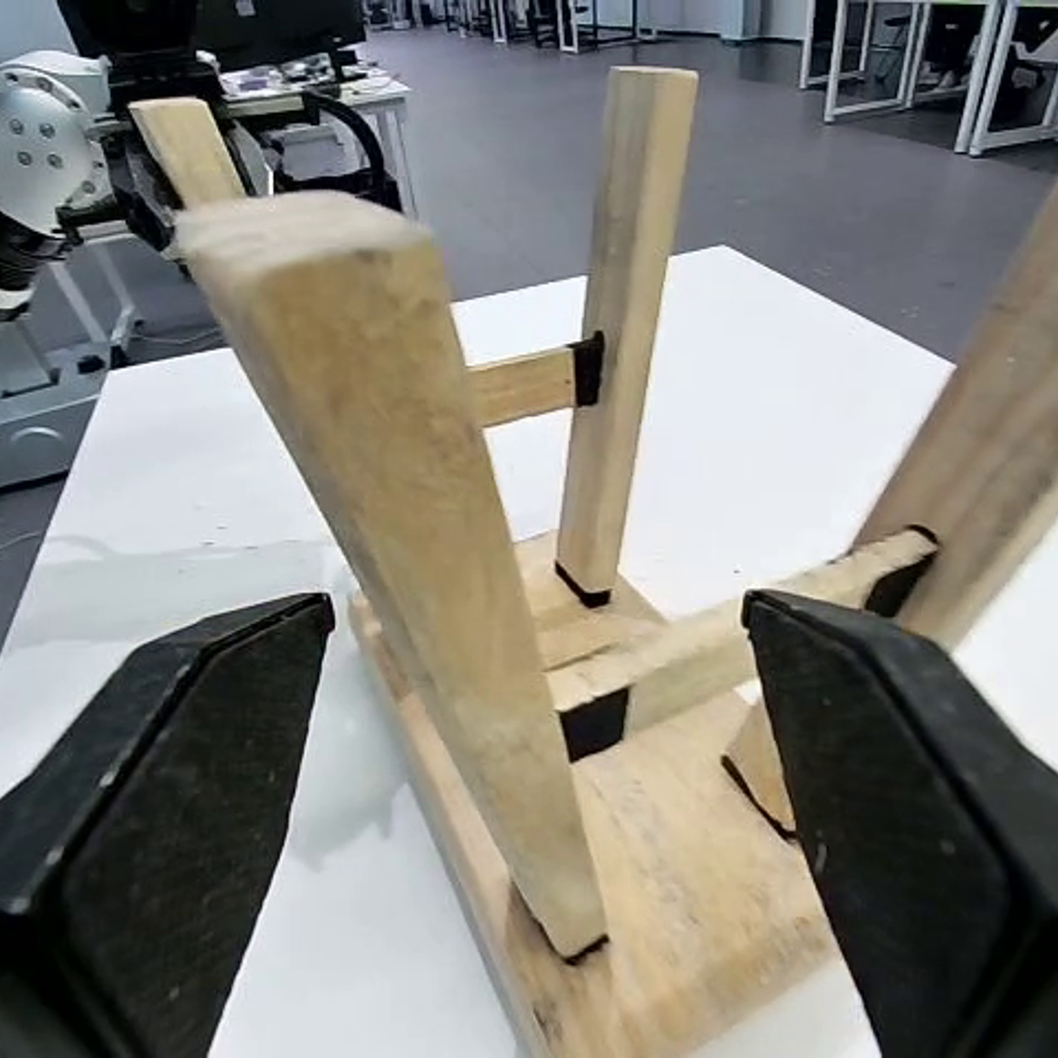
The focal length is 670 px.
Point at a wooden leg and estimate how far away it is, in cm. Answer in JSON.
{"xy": [649, 100], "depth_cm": 19.4}
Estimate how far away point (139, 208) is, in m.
0.272
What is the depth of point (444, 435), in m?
0.081
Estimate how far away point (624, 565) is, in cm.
38.6
